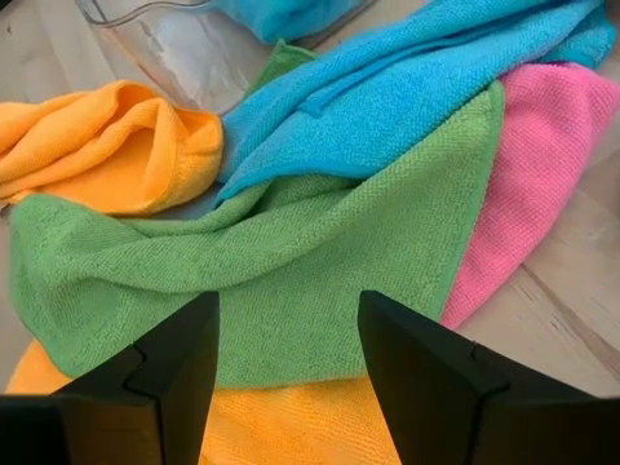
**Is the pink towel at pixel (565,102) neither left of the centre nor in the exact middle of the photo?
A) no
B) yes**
B)

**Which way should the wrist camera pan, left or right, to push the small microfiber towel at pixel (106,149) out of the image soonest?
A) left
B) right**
B)

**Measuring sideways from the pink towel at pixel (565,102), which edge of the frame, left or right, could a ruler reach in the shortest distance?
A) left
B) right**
B)

